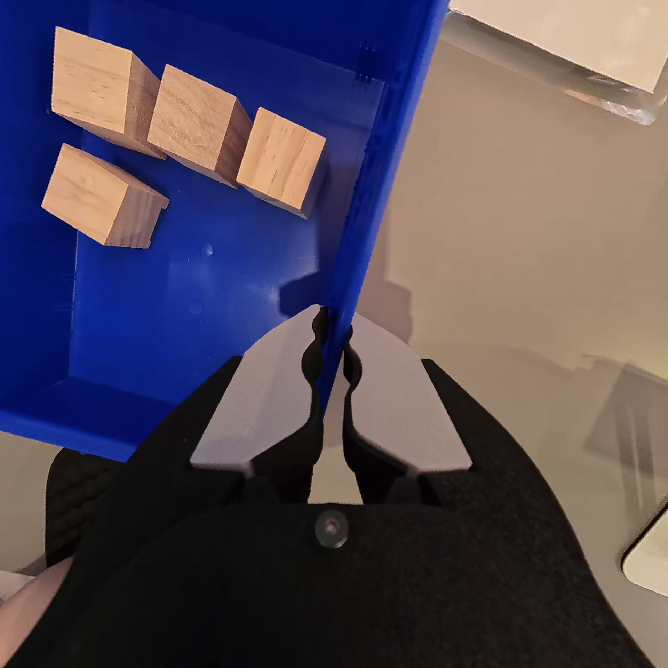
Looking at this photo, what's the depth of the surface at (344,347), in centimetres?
11.6 cm

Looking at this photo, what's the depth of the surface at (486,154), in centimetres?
18.5 cm

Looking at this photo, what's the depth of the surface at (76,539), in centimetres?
24.4 cm

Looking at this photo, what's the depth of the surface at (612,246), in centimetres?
19.7 cm

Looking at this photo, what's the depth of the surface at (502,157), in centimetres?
18.5 cm

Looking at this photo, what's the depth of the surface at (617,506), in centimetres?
26.9 cm

